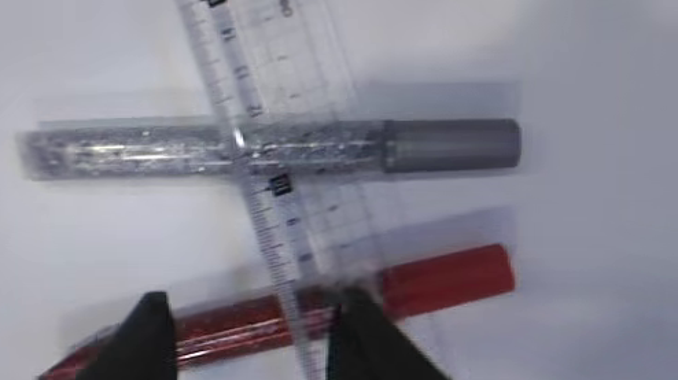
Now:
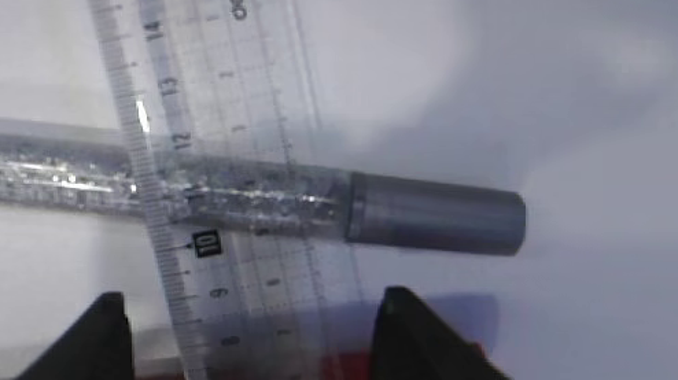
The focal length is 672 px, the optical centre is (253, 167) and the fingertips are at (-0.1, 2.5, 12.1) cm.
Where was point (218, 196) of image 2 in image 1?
[285, 149]
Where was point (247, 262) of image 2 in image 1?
[312, 195]
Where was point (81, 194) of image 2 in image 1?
[187, 161]
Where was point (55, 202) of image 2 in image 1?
[169, 169]
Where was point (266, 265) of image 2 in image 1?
[327, 195]
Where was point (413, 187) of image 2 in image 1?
[431, 123]
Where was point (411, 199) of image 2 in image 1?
[430, 135]
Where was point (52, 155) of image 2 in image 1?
[164, 136]
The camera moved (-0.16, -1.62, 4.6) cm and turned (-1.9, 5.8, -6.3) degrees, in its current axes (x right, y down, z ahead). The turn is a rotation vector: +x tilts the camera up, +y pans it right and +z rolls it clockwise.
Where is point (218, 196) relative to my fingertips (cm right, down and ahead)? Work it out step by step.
Match in image 1: (285, 149)
Lens distortion: small
With the camera's turn undone = (285, 149) rotated by (1.9, -5.8, 6.3) degrees = (220, 127)
Parallax in y = 127 − 196 = -69 px
Pixels from centre = 127 − 167 = -40 px
Depth = (focal length × move down − pixels from centre × move ahead) / parallax = (672 × (-1.62) − (-40) × 4.6) / (-69) = (-1088.64 − (-184)) / (-69) = -904.64 / (-69) = 13.1 cm
Right of the camera = (x − centre x) × depth / focal length = (218 − 253) × 13.1 / 672 = -0.7 cm
Down from the camera = (y − centre y) × depth / focal length = (196 − 167) × 13.1 / 672 = 0.6 cm
From the fingertips = (right, down, depth) − fingertips = (-0.7, 0.6, 13.1) − (-0.1, 2.5, 12.1) = (-0.6, -1.9, 1.0) cm
Between the fingers? no
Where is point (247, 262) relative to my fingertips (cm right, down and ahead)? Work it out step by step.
Match in image 1: (312, 195)
Lens distortion: small
With the camera's turn undone = (312, 195) rotated by (1.9, -5.8, 6.3) degrees = (242, 175)
Parallax in y = 175 − 262 = -87 px
Pixels from centre = 175 − 167 = 8 px
Depth = (focal length × move down − pixels from centre × move ahead) / parallax = (672 × (-1.62) − 8 × 4.6) / (-87) = (-1088.64 − 36.8) / (-87) = -1125.44 / (-87) = 12.9 cm
Right of the camera = (x − centre x) × depth / focal length = (247 − 253) × 12.9 / 672 = -0.1 cm
Down from the camera = (y − centre y) × depth / focal length = (262 − 167) × 12.9 / 672 = 1.8 cm
From the fingertips = (right, down, depth) − fingertips = (-0.1, 1.8, 12.9) − (-0.1, 2.5, 12.1) = (0.0, -0.7, 0.8) cm
Between the fingers? maybe
